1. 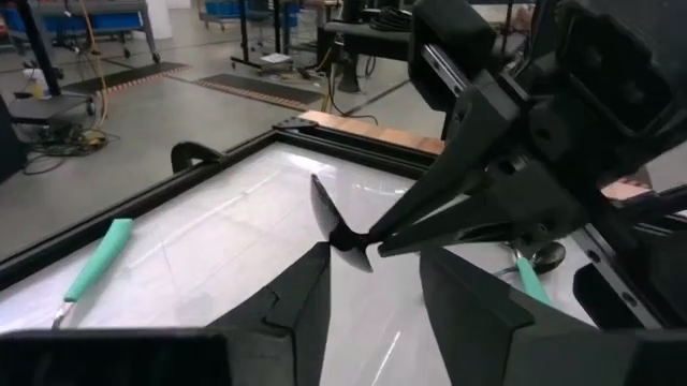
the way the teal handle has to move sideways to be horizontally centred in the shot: right.
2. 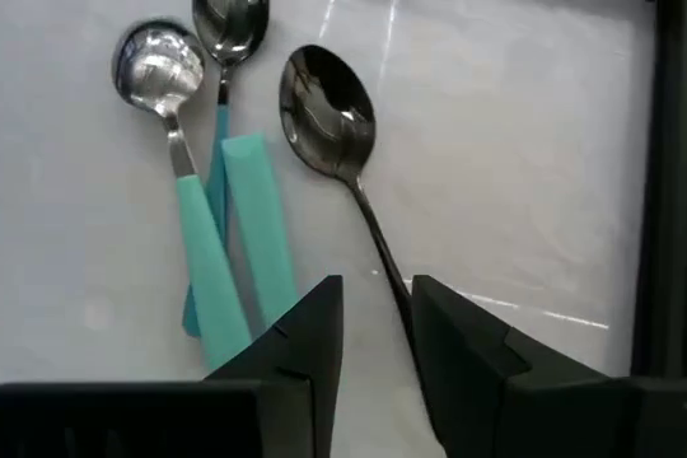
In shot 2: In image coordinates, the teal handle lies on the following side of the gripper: left.
